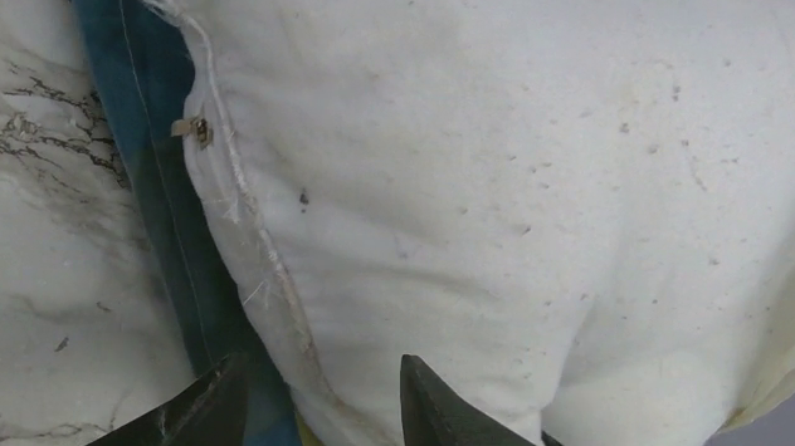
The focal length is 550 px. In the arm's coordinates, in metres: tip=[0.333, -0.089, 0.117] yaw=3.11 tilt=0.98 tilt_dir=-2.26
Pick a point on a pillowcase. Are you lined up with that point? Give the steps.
Pillowcase: at (415, 228)
Going straight down, the gripper lands at: (162, 315)
Gap right in the image ≈ 0.024 m
Gap up in the image ≈ 0.038 m
Image right, in the arm's axes = (cos(yaw), sin(yaw)) = (cos(3.11), sin(3.11)) = (-1.000, 0.032)
Image up, in the arm's axes = (-sin(yaw), cos(yaw)) = (-0.032, -1.000)
Move = gap right × image right + gap up × image up = 0.024 × (-1.000, 0.032) + 0.038 × (-0.032, -1.000) = (-0.025, -0.037) m
New position = tip + move = (0.333, -0.089) + (-0.025, -0.037) = (0.308, -0.126) m
Distance to move = √((-0.025)² + (-0.037)²) = 0.045 m
Lined up (within 0.02 m)? 0.045 ≥ 0.02, so no
